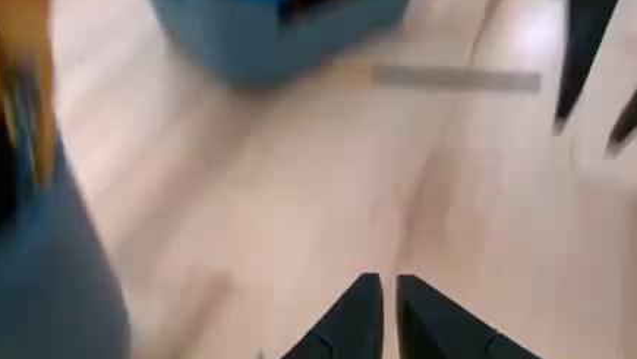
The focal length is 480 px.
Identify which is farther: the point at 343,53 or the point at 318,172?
the point at 343,53

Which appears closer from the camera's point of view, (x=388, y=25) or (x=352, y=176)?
(x=352, y=176)

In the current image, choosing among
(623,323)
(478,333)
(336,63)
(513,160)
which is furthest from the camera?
(336,63)

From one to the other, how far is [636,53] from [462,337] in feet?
1.411

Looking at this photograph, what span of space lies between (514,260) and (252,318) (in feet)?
0.486

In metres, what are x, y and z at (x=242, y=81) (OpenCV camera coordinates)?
(-0.050, -0.065, 0.326)

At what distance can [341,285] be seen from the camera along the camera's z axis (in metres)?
0.247

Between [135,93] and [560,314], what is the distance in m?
0.300

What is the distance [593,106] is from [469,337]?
0.343 m

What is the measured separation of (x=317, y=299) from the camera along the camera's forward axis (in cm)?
24.0

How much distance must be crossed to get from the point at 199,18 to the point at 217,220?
117 millimetres

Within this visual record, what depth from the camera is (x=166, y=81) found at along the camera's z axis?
0.344 m

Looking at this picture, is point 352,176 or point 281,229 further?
point 352,176

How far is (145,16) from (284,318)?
0.280 metres

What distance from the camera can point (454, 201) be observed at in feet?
0.933

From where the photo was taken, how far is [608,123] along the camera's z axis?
0.336m

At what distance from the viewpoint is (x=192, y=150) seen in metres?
0.304

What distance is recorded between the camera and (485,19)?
1.362ft

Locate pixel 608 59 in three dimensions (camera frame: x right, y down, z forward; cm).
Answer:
(24.3, -10.1, 38.8)

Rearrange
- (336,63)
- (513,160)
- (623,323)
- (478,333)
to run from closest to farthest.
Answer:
(478,333)
(623,323)
(513,160)
(336,63)

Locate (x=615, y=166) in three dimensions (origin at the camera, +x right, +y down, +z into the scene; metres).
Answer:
(0.201, -0.009, 0.309)

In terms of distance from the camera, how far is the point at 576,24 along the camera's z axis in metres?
0.211

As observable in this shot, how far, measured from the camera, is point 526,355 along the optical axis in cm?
6.4
